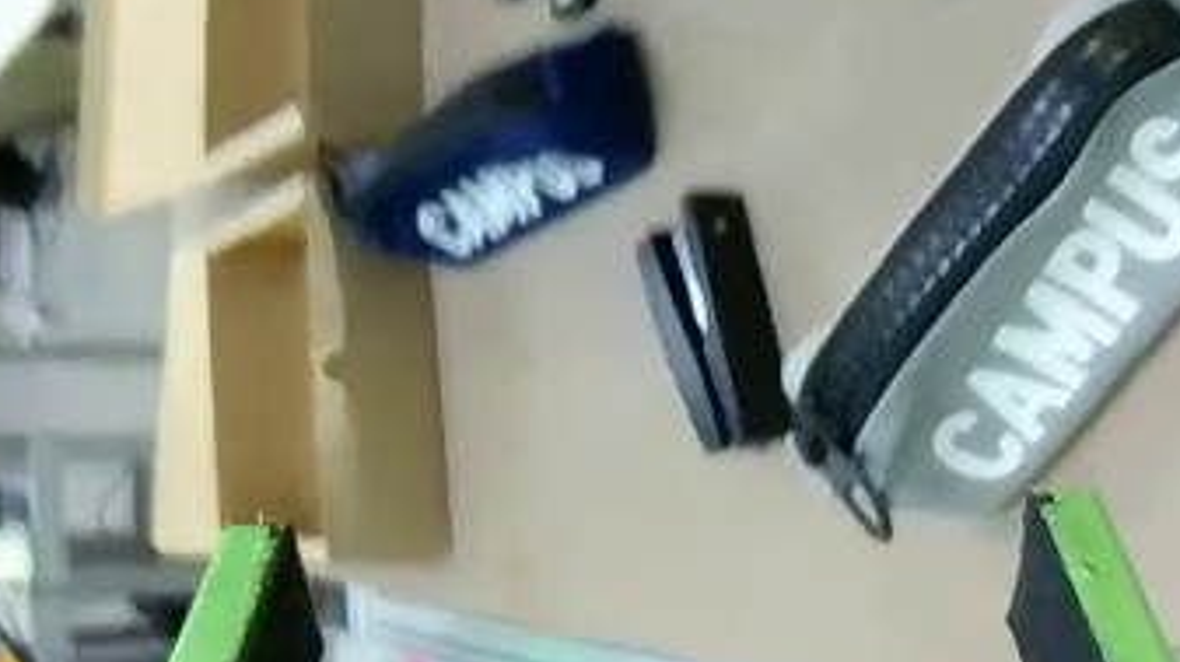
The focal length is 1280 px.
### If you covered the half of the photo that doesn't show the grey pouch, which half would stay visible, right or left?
Right.

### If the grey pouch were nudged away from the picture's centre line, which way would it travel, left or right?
Right.

